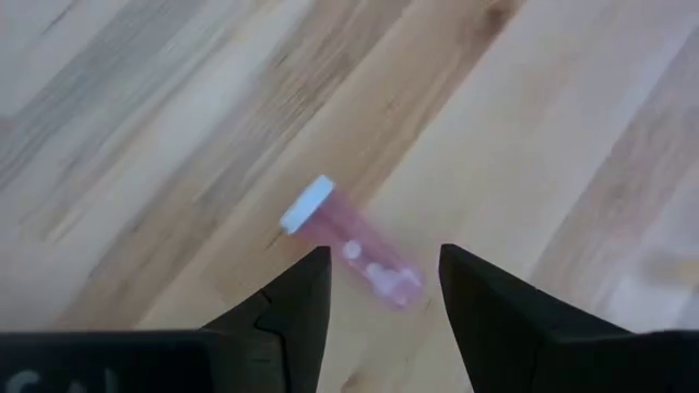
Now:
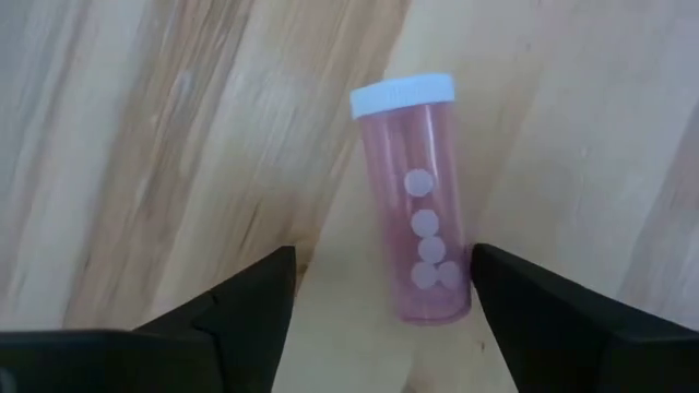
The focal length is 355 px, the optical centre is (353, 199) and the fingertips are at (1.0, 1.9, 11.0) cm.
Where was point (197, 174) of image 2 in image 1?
[250, 188]
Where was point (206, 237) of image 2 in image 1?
[242, 235]
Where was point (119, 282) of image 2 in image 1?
[156, 251]
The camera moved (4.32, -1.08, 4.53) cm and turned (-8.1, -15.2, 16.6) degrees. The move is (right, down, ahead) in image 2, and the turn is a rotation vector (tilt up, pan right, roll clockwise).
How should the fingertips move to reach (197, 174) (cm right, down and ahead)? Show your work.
Same point in image 1: (250, 188)
Lens distortion: small
With the camera's turn undone = (250, 188) rotated by (8.1, 15.2, -16.6) degrees = (339, 155)
Parallax in x = 339 - 197 = 142 px
Pixels from centre = 339 - 353 = -14 px
Depth = (focal length * move right - pixels from centre * move ahead) / parallax = (355 * 4.32 - (-14) * 4.53) / 142 = (1533.6 - (-63.42)) / 142 = 1597.02 / 142 = 11.2 cm
Right of the camera = (x - centre x) * depth / focal length = (197 - 353) * 11.2 / 355 = -4.9 cm
Down from the camera = (y - centre y) * depth / focal length = (174 - 199) * 11.2 / 355 = -0.8 cm
From the fingertips = (right, down, depth) - fingertips = (-4.9, -0.8, 11.2) - (1.0, 1.9, 11.0) = (-5.9, -2.7, 0.2) cm
If I closed now, would that point be between the fingertips? no
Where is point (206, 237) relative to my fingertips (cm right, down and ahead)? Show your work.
Same point in image 1: (242, 235)
Lens distortion: small
With the camera's turn undone = (242, 235) rotated by (8.1, 15.2, -16.6) degrees = (346, 200)
Parallax in x = 346 - 206 = 140 px
Pixels from centre = 346 - 353 = -7 px
Depth = (focal length * move right - pixels from centre * move ahead) / parallax = (355 * 4.32 - (-7) * 4.53) / 140 = (1533.6 - (-31.71)) / 140 = 1565.31 / 140 = 11.2 cm
Right of the camera = (x - centre x) * depth / focal length = (206 - 353) * 11.2 / 355 = -4.6 cm
Down from the camera = (y - centre y) * depth / focal length = (237 - 199) * 11.2 / 355 = 1.2 cm
From the fingertips = (right, down, depth) - fingertips = (-4.6, 1.2, 11.2) - (1.0, 1.9, 11.0) = (-5.6, -0.7, 0.2) cm
If I closed now, would that point be between the fingertips? no
